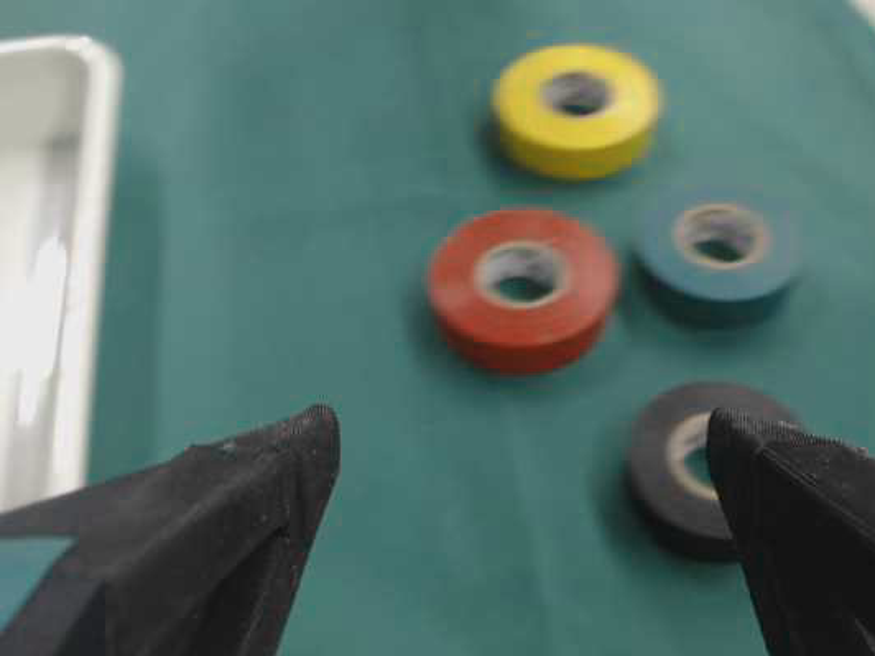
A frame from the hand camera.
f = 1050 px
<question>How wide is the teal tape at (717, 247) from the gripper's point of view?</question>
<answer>I'd put it at 6.6 centimetres.</answer>
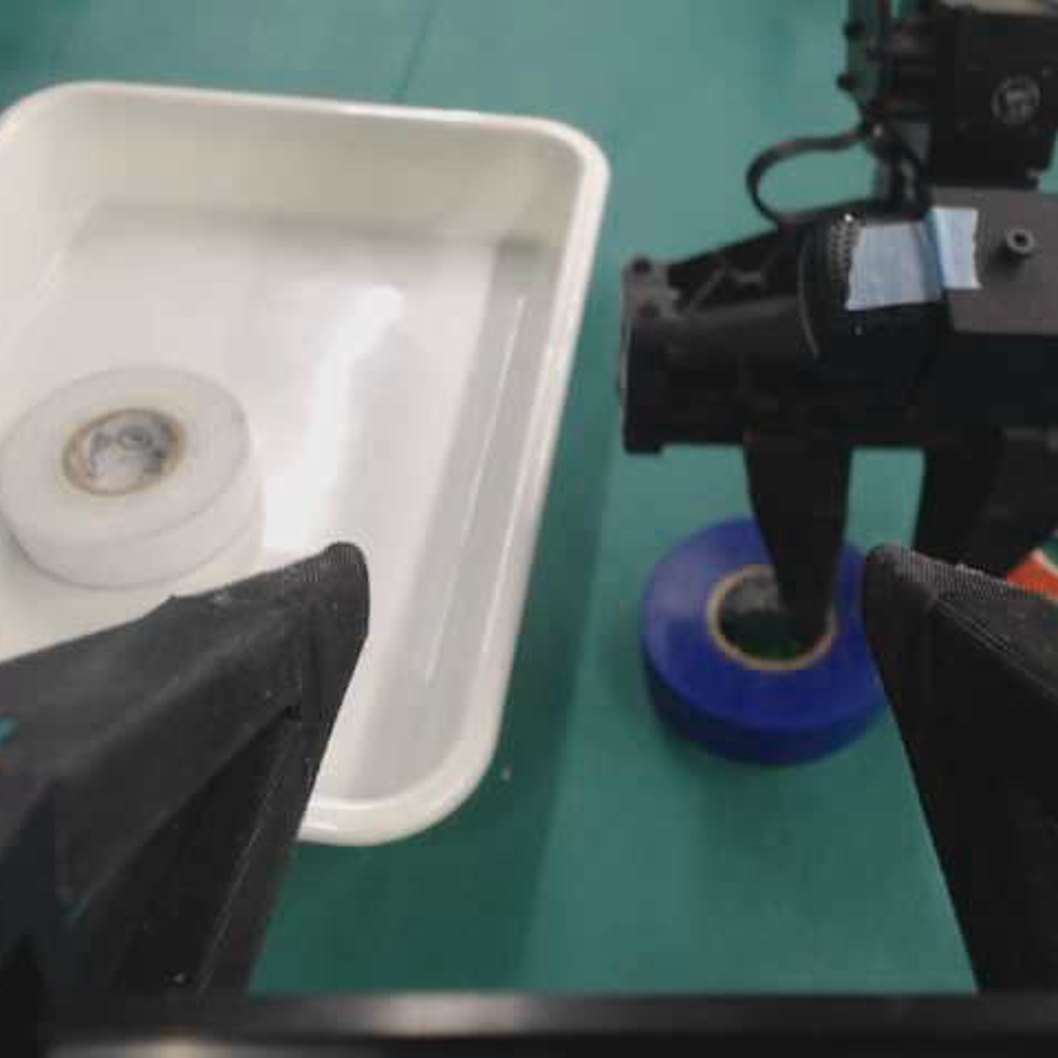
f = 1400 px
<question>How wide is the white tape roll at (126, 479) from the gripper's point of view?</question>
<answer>I'd put it at 7.5 centimetres.</answer>
